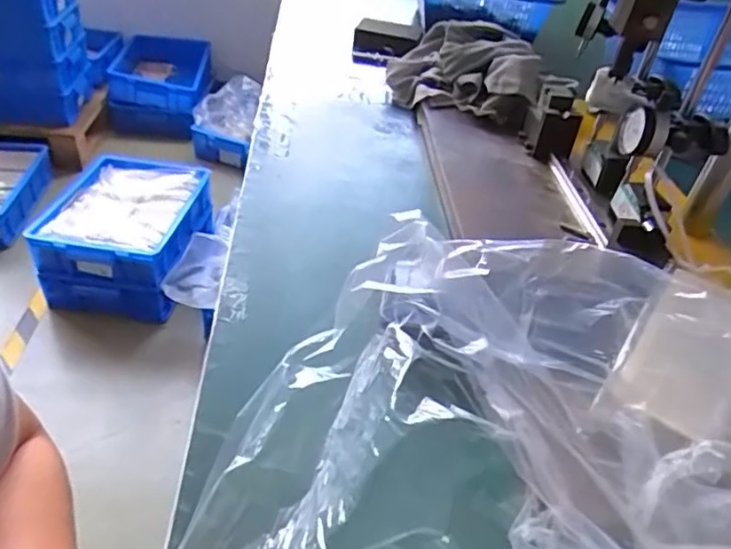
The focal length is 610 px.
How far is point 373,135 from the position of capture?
0.709m

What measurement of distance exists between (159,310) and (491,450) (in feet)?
4.351

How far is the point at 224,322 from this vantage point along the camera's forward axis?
1.424ft

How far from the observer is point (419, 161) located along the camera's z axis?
659 mm

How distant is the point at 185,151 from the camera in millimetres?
2213

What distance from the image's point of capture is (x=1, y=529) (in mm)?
294

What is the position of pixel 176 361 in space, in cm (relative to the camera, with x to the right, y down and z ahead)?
(-44.1, 20.2, 144.1)

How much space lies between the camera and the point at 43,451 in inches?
14.25

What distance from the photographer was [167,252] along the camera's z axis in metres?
1.555

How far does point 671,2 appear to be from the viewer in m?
0.411

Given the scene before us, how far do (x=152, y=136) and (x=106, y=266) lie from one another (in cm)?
96.0

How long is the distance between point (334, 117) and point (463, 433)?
56.9 centimetres

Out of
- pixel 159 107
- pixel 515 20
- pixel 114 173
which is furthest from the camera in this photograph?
pixel 159 107

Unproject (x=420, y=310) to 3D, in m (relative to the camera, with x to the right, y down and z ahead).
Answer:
(0.030, 0.020, 0.336)

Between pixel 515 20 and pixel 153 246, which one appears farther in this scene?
pixel 153 246

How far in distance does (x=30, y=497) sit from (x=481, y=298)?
254mm

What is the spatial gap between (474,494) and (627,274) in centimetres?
13.0

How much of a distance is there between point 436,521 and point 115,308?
135.8 cm

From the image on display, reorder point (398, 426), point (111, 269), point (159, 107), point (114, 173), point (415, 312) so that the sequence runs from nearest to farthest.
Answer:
point (398, 426) < point (415, 312) < point (111, 269) < point (114, 173) < point (159, 107)

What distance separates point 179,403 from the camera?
1347mm

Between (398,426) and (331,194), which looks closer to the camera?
(398,426)

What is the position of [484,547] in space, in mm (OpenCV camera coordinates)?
(57, 131, 293)

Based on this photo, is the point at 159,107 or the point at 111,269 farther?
the point at 159,107
